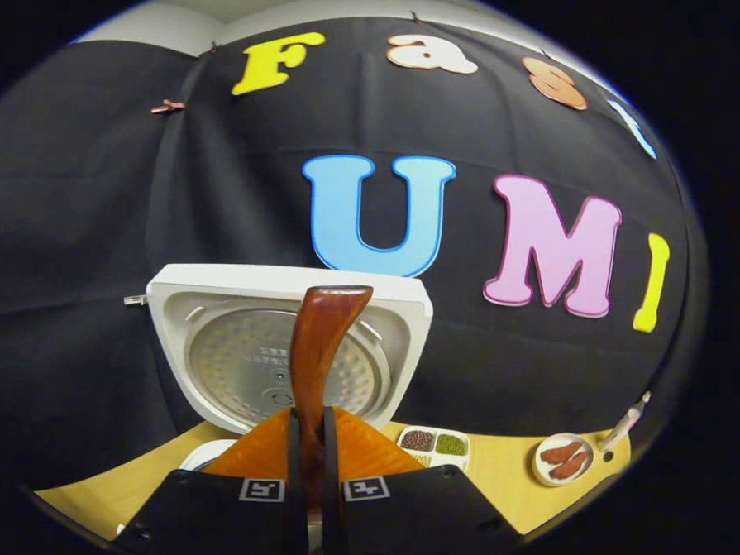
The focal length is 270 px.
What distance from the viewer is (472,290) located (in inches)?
21.16

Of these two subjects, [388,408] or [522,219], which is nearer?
[388,408]

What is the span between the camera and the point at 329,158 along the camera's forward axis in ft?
1.720

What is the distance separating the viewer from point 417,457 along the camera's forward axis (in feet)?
1.288

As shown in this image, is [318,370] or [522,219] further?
[522,219]

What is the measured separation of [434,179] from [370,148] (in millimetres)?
156

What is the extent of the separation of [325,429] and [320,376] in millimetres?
30

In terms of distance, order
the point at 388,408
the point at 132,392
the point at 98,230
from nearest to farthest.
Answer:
the point at 388,408 → the point at 98,230 → the point at 132,392

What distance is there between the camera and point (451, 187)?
517 millimetres

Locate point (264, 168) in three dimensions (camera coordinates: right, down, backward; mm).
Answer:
(-226, -288, -519)

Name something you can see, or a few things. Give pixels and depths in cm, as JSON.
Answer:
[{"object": "compartment dish", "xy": [434, 447], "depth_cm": 42.5}]

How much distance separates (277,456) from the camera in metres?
0.074

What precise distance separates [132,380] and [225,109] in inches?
37.07

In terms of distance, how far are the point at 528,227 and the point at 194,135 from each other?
830 millimetres

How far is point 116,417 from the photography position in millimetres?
468

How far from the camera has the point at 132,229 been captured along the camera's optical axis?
0.468m

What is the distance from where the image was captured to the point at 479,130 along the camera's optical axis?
1.566 ft

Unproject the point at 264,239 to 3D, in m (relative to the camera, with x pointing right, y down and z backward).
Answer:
(-0.225, -0.096, -0.531)
